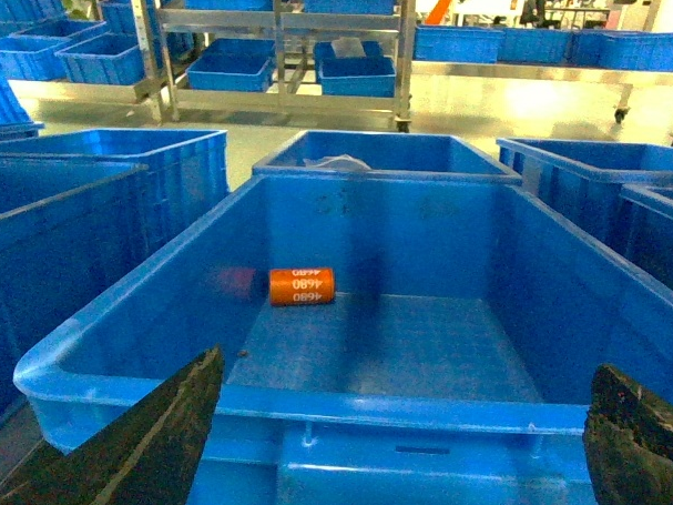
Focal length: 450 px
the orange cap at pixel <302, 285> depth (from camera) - 55 cm
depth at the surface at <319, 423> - 16 cm
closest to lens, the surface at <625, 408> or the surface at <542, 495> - The surface at <625, 408>
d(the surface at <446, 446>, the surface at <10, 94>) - 119 cm
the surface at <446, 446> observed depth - 16 cm
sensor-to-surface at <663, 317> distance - 24 cm
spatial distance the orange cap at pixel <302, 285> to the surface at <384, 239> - 12 cm
